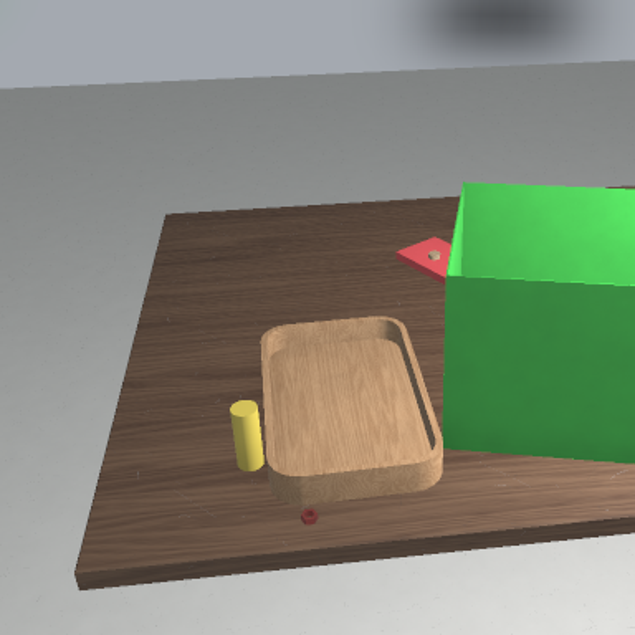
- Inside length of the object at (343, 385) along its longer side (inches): 12.2
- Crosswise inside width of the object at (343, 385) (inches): 7.4
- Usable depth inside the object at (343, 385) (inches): 1.3
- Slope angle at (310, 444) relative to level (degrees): 0
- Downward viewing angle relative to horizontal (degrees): 31
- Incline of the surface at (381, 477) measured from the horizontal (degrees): 89
